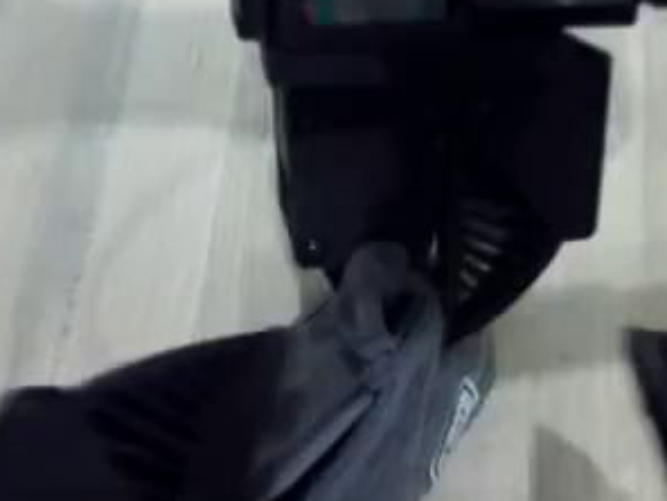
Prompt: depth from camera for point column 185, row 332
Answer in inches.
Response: 13.2 inches or so.

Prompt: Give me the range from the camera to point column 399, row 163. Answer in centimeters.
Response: The depth is 21.1 centimeters.

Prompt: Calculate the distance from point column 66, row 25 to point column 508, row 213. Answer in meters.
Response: Around 0.238 meters.

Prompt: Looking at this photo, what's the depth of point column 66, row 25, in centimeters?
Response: Close to 37.7 centimeters.

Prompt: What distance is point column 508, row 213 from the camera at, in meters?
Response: Around 0.225 meters.

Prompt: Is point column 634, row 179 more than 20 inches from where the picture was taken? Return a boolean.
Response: False

